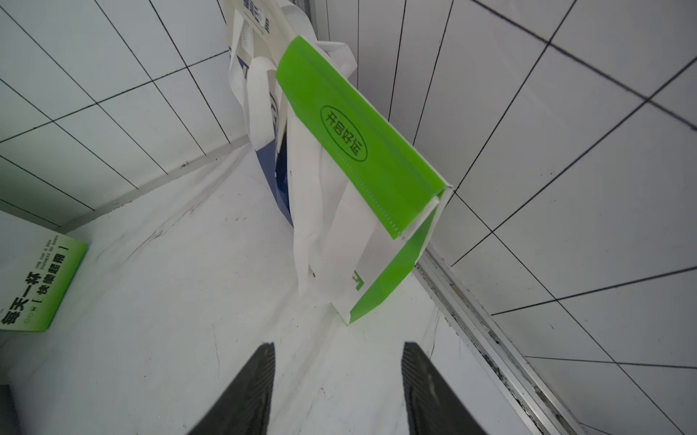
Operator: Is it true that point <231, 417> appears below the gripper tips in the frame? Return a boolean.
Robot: True.
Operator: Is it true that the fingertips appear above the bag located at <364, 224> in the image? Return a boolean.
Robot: False.
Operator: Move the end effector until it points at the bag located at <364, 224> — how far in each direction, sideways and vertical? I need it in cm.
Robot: The offset is 1.3 centimetres to the right and 2.6 centimetres up.
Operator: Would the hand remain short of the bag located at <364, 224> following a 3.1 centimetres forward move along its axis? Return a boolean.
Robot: true
